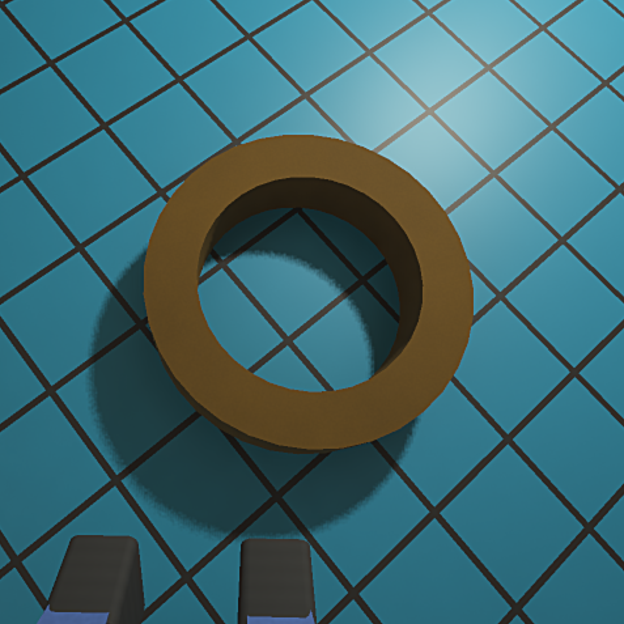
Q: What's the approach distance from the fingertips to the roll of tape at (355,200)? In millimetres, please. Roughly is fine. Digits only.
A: 149
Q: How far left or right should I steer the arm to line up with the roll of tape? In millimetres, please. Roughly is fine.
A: right: 44
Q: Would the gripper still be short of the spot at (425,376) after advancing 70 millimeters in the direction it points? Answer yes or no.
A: yes
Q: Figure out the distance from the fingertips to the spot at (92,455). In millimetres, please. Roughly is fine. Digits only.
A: 117
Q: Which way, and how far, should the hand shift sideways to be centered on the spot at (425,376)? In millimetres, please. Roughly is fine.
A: right: 63
